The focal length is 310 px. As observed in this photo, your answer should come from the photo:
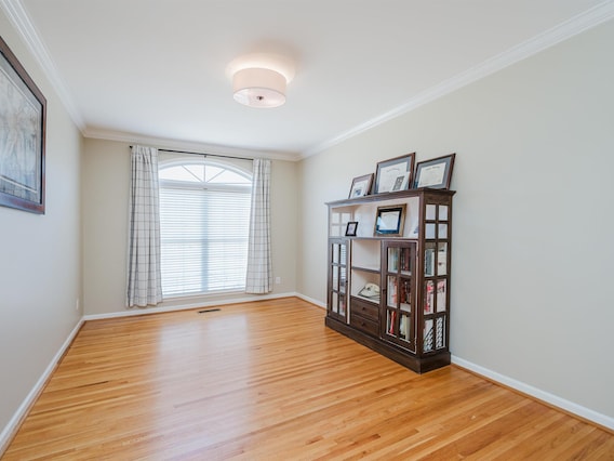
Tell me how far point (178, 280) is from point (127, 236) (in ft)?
3.24

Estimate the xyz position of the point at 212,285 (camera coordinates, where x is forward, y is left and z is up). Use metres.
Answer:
(5.09, 1.56, -0.90)

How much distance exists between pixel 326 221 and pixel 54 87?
11.2ft

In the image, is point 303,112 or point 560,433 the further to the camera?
point 303,112

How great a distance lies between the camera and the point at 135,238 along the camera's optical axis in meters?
4.38

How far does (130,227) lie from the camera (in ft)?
14.5

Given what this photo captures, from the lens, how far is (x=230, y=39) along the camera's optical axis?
221 cm

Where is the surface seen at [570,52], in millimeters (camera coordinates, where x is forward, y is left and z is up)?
(2080, -1801, 1216)

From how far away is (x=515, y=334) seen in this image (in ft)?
7.84

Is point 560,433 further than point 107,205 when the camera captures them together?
No

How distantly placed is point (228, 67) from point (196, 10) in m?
0.66

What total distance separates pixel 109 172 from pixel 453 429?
16.0 ft

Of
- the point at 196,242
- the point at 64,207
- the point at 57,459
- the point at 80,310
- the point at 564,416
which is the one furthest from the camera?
the point at 196,242

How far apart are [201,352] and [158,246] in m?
2.03

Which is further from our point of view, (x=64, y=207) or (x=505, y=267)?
(x=64, y=207)

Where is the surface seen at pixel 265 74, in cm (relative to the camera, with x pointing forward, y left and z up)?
(246, 33, 125)

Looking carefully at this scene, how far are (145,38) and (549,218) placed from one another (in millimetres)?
3160

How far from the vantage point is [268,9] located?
1.91 meters

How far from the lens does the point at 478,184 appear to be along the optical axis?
264 centimetres

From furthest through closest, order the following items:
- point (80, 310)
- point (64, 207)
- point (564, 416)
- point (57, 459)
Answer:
point (80, 310) → point (64, 207) → point (564, 416) → point (57, 459)

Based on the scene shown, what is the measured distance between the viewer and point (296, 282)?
5679 millimetres

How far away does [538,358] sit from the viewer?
7.34 ft

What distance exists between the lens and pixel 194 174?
16.2 feet
